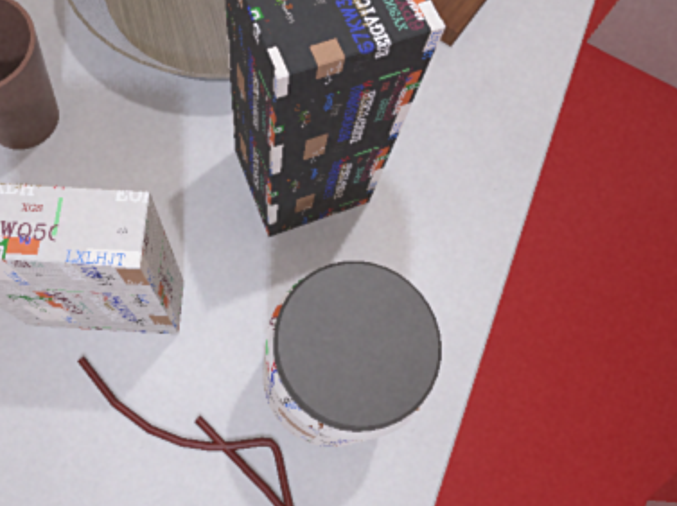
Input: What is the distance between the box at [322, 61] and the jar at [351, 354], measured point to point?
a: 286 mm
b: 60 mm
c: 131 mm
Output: c
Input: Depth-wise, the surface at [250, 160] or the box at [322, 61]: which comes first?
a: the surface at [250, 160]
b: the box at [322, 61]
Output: b
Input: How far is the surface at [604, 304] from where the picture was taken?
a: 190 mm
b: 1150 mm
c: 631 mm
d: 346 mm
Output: b
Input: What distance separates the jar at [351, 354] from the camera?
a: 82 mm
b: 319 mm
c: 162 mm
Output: b
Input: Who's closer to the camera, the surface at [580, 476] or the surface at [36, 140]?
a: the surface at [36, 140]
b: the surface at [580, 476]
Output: a
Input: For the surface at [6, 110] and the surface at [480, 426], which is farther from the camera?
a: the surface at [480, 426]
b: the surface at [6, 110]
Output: a
